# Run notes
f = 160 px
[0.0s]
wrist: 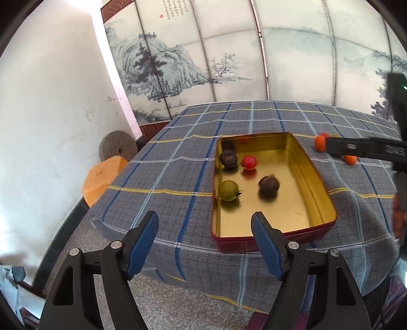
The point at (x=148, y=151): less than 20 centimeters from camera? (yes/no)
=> no
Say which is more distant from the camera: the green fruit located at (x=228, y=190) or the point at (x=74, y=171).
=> the point at (x=74, y=171)
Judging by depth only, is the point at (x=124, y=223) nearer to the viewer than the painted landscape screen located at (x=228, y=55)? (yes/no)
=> yes
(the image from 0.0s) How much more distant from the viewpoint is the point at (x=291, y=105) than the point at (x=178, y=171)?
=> 20.8 centimeters
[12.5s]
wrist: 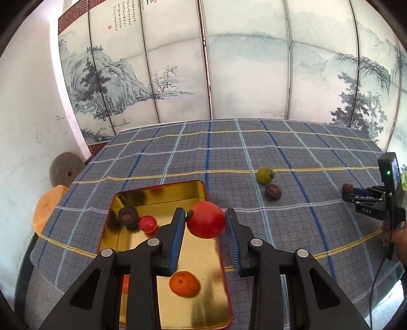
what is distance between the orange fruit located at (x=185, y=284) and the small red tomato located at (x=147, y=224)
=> 12.1 centimeters
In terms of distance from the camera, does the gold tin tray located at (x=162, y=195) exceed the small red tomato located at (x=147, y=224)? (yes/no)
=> yes
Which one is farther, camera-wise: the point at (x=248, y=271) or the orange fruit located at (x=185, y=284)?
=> the orange fruit located at (x=185, y=284)
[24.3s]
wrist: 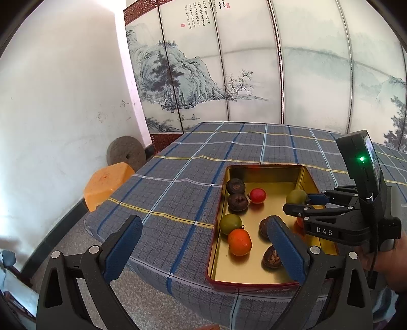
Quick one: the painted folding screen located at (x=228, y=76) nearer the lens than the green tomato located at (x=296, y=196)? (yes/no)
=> no
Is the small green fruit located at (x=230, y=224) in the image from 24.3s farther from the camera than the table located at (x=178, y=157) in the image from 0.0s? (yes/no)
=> no
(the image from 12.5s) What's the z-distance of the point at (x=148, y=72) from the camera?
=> 98.5 centimeters
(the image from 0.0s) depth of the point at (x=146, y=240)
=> 8.4 centimeters
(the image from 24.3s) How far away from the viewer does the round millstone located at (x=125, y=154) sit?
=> 151.6 centimeters
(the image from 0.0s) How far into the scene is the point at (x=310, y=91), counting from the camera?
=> 77.8 centimeters
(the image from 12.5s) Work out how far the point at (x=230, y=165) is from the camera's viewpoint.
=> 38.0 centimeters
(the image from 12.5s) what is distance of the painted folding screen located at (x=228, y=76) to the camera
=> 79.8 centimeters
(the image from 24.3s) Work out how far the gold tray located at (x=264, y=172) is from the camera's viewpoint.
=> 31.8 centimeters
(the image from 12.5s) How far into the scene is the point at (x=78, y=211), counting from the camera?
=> 29.3 centimeters
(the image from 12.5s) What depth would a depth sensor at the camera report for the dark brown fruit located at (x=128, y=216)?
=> 25.1 centimeters
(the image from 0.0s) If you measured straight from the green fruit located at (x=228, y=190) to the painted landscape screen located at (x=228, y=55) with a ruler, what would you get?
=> 107.9 centimeters
